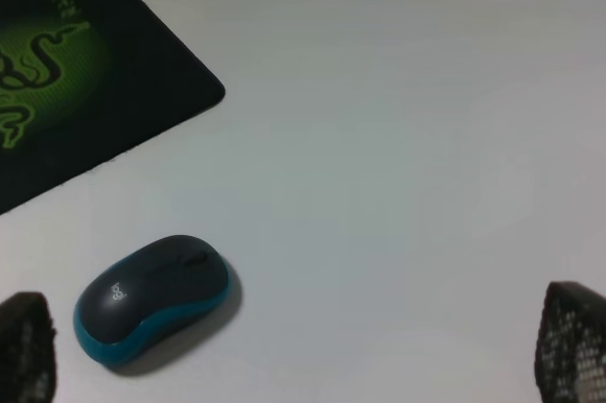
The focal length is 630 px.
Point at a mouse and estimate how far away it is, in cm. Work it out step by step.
Location: (172, 281)
Endpoints: (78, 339), (219, 253)
Size in the image = sqrt((219 - 78)^2 + (339 - 253)^2) = 165 px
Physical size: about 9.7 cm
Distance from the camera = focal length * physical size / size in the image = 630 * 9.7 / 165 = 37.0 cm
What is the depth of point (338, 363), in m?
0.37
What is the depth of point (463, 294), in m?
0.39
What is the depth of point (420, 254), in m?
0.41
